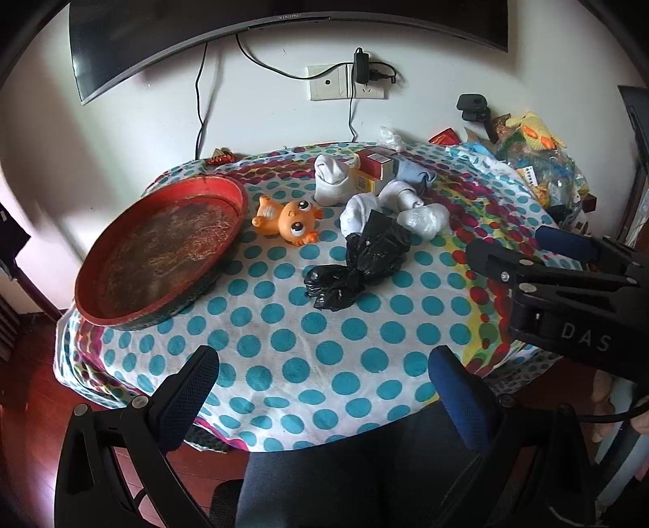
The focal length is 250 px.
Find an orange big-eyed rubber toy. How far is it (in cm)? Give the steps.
Pixel: (294, 220)
Edges: (258, 209), (314, 227)
Apparent size = sqrt((314 - 258)**2 + (227 - 209)**2) = 59 px
Actual size ~ 7.3 cm
Distance = focal length * actual size / apparent size = 250 * 7.3 / 59 = 30.9 cm
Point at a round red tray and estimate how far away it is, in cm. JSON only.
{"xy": [158, 255], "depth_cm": 32.0}
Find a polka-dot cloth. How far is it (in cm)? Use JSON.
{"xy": [305, 376], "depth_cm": 20.4}
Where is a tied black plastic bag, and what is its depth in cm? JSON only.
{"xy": [377, 252], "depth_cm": 24.3}
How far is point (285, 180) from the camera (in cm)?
42.7
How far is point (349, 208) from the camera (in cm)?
27.0
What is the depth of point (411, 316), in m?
0.23
